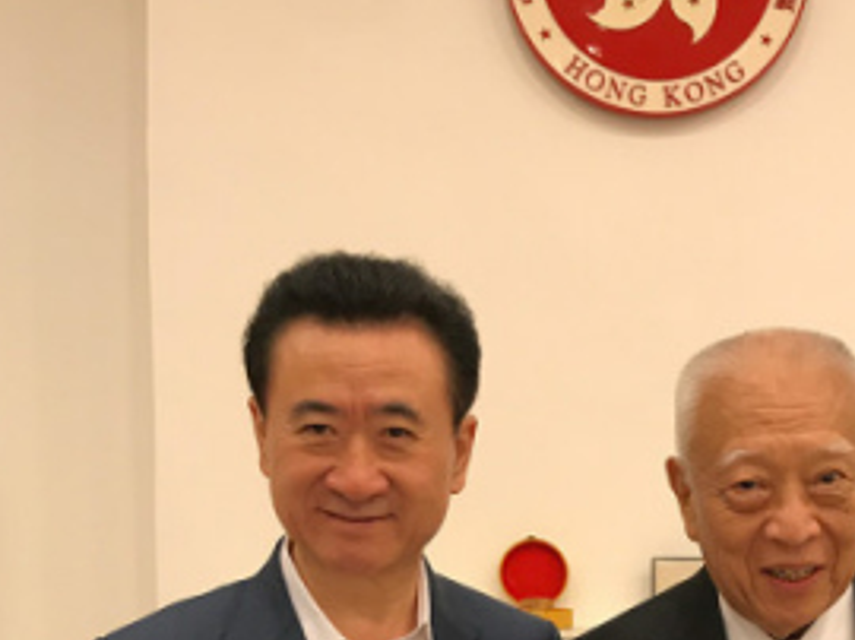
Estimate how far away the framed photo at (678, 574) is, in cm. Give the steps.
Opposite edges: (651, 567), (701, 567)
Physical size ≈ 10.2 cm
Size in the image = 701 - 651 = 50 px
Focal length ≈ 1340 px
Distance = focal length * physical size / size in the image = 1340 * 10.2 / 50 = 273.4 cm
